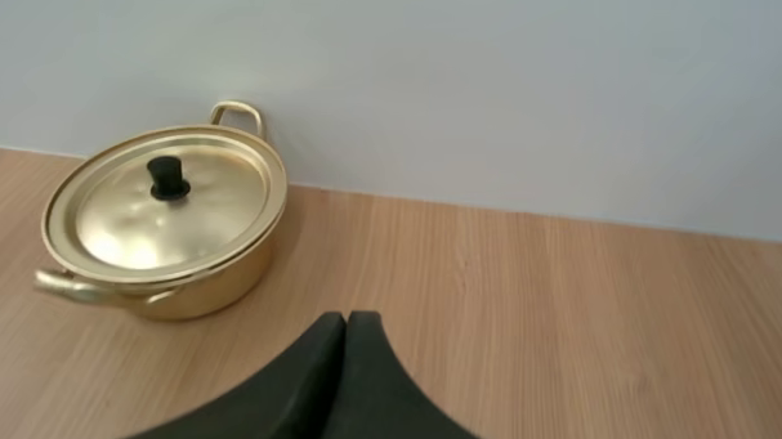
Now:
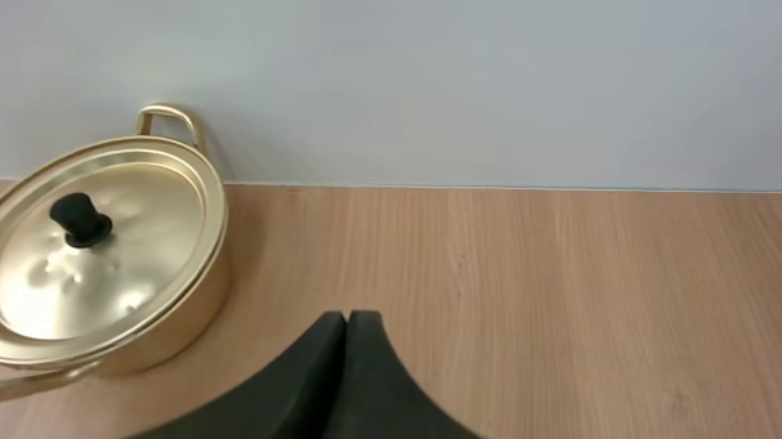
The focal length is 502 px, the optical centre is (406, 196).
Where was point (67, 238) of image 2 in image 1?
[152, 191]
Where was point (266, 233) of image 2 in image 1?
[299, 224]
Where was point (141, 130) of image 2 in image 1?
[212, 122]
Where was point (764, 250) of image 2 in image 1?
[714, 276]
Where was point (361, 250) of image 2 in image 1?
[382, 245]
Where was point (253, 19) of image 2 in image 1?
[329, 40]
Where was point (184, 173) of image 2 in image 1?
[252, 160]
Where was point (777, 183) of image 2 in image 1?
[725, 226]
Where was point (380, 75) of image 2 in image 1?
[420, 98]
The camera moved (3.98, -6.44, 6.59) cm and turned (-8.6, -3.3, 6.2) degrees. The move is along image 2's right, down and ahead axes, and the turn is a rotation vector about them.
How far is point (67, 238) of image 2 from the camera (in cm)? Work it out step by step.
Match in image 1: (152, 191)
Lens distortion: small
Corrected for the turn = (152, 191) rotated by (8.6, 3.3, -6.2) degrees = (182, 142)
Shift in x = 182 - 67 = 115 px
Pixels from centre = 182 - 406 = -224 px
Depth = (focal length * move right - pixels from centre * move ahead) / shift = (502 * 3.98 - (-224) * 6.59) / 115 = (1997.96 - (-1476.16)) / 115 = 3474.12 / 115 = 30.2 cm
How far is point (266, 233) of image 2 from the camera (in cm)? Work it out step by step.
Match in image 1: (299, 224)
Lens distortion: small
Corrected for the turn = (299, 224) rotated by (8.6, 3.3, -6.2) degrees = (328, 158)
Shift in y = 158 - 233 = -75 px
Pixels from centre = 158 - 196 = -38 px
Depth = (focal length * move down - pixels from centre * move ahead) / shift = (502 * (-6.44) - (-38) * 6.59) / (-75) = (-3232.88 - (-250.42)) / (-75) = -2982.46 / (-75) = 39.8 cm
